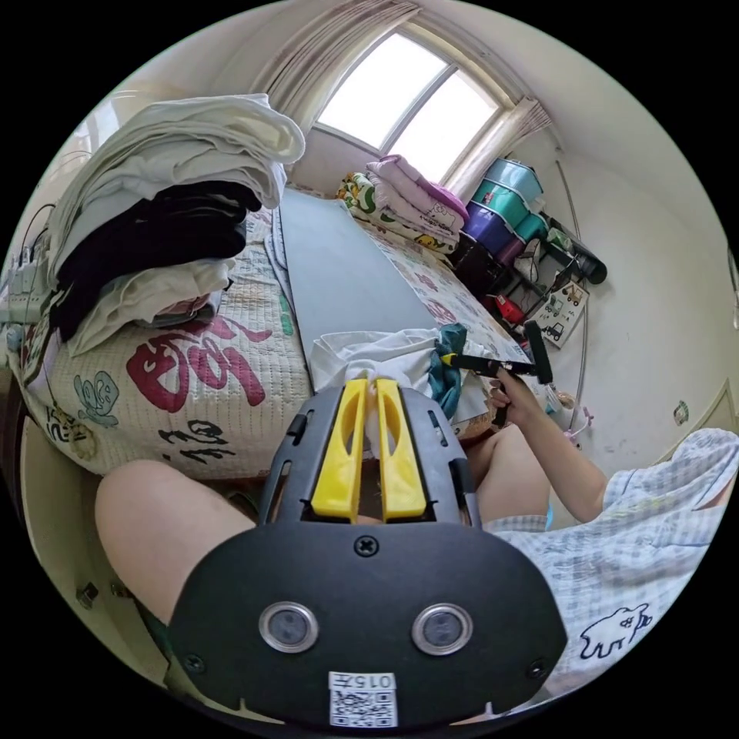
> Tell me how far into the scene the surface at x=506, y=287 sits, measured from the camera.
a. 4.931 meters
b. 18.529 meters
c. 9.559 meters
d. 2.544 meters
d
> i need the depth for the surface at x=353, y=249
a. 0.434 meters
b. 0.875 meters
b
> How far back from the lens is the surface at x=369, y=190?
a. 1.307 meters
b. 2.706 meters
a
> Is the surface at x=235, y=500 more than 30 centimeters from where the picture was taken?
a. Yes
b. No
a
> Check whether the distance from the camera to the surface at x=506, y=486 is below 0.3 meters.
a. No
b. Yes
a
